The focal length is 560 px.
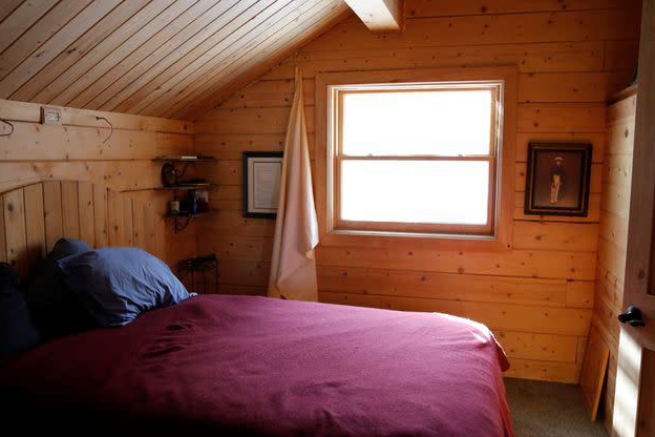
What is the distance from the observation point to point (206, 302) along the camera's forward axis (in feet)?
8.97

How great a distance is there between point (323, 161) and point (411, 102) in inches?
27.4

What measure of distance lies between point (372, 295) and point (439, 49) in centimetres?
163

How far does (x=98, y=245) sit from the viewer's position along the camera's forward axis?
9.70 feet

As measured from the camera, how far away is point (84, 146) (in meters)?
2.87

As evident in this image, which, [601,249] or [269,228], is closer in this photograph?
[601,249]

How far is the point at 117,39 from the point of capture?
8.13 ft

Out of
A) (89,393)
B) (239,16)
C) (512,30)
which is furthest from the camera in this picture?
(512,30)

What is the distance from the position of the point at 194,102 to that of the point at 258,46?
628 mm

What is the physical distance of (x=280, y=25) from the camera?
3.21 metres

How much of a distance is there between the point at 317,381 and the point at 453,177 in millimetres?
2124

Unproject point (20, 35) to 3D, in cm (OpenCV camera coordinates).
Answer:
(-114, -68, 207)

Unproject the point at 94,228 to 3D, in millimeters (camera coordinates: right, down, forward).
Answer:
(-1234, 54, 2929)

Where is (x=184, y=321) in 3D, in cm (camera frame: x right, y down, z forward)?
(-65, 47, 248)

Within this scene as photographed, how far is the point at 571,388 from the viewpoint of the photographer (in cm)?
341

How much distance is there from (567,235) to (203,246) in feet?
8.02

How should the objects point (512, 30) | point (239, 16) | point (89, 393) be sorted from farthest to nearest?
point (512, 30) > point (239, 16) > point (89, 393)

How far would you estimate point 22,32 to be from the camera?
2063 mm

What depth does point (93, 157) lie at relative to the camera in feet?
9.64

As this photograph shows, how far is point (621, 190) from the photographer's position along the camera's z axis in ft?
9.55

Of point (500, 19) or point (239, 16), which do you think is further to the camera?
point (500, 19)

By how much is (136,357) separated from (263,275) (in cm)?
191
